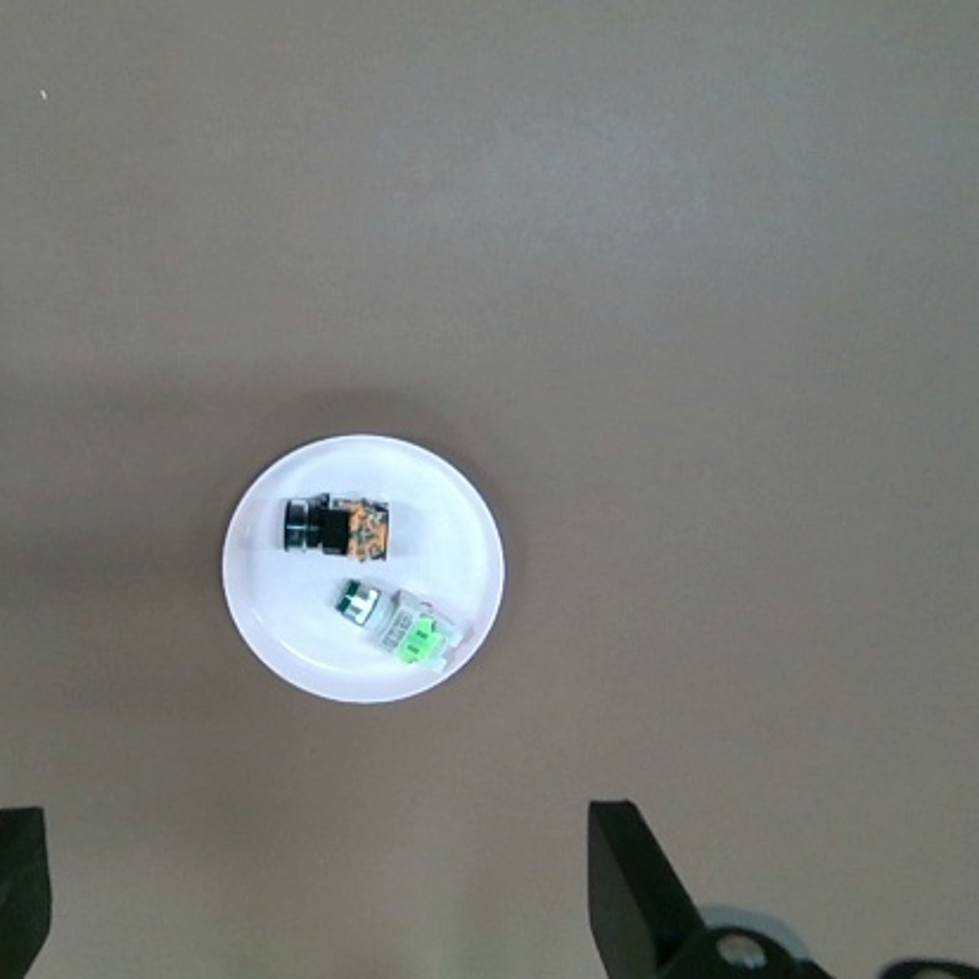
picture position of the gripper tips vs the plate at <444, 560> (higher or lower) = Lower.
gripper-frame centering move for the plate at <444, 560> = 6cm to the right and 4cm down.
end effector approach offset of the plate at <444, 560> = 44cm.
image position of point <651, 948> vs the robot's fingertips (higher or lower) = Lower.
